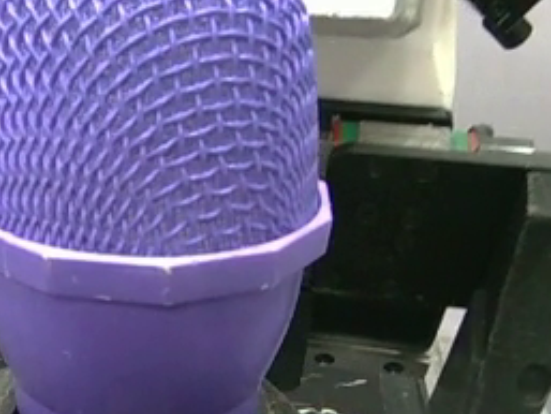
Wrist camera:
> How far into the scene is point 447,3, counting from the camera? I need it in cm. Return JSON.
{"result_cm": 17.7}
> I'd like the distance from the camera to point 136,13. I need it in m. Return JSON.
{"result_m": 0.087}
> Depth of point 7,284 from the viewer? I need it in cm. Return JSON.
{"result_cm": 9.4}
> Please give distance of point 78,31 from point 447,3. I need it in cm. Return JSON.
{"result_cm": 10.7}
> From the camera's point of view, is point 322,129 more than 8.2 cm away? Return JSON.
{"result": true}
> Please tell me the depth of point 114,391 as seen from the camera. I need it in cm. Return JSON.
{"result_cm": 9.6}
